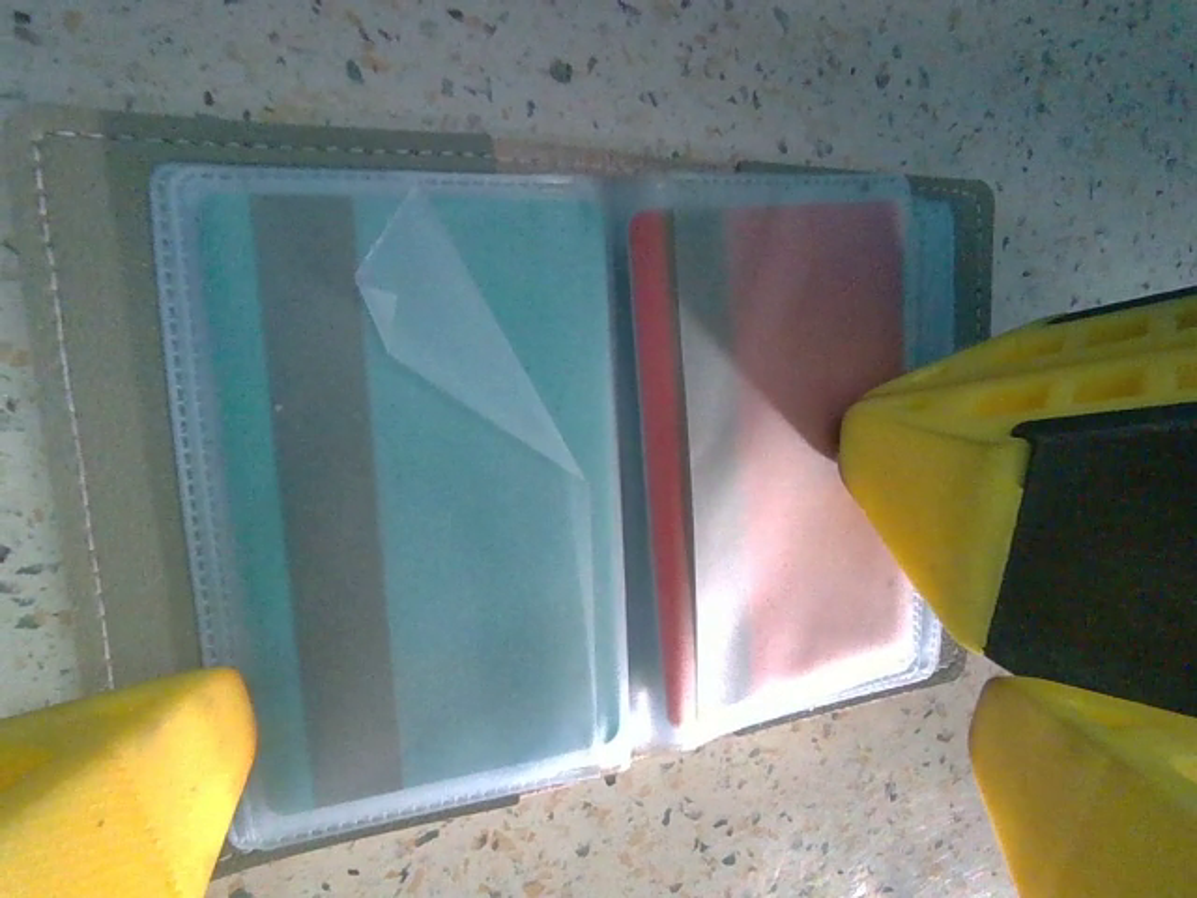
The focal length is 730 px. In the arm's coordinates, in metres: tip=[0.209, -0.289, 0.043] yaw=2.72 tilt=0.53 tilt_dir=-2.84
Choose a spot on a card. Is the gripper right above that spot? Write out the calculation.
Card: at (805, 356)
Where the gripper would land: (549, 649)
Offset right in the picture ≈ 0.044 m
Offset up in the picture ≈ 0.046 m
Picture right, in the arm's axes = (cos(yaw), sin(yaw)) = (cos(2.72), sin(2.72)) = (-0.912, 0.409)
Picture up, in the arm's axes = (-sin(yaw), cos(yaw)) = (-0.409, -0.912)
Move = offset right * picture right + offset up * picture up = 0.044 * (-0.912, 0.409) + 0.046 * (-0.409, -0.912) = (-0.059, -0.024) m
New position = tip + move = (0.209, -0.289) + (-0.059, -0.024) = (0.150, -0.313) m
Distance to move = sqrt((-0.059)^2 + (-0.024)^2) = 0.064 m
Lined up (within 0.02 m)? 0.064 >= 0.02, so no
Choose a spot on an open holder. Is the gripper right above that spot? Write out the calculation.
Open holder: at (113, 375)
Where the gripper would land: (549, 649)
Offset right in the picture ≈ -0.058 m
Offset up in the picture ≈ 0.043 m
Picture right, in the arm's axes = (cos(yaw), sin(yaw)) = (cos(2.72), sin(2.72)) = (-0.912, 0.409)
Picture up, in the arm's axes = (-sin(yaw), cos(yaw)) = (-0.409, -0.912)
Move = offset right * picture right + offset up * picture up = -0.058 * (-0.912, 0.409) + 0.043 * (-0.409, -0.912) = (0.035, -0.063) m
New position = tip + move = (0.209, -0.289) + (0.035, -0.063) = (0.244, -0.352) m
Distance to move = sqrt(0.035^2 + (-0.063)^2) = 0.072 m
Lined up (within 0.02 m)? 0.072 >= 0.02, so no
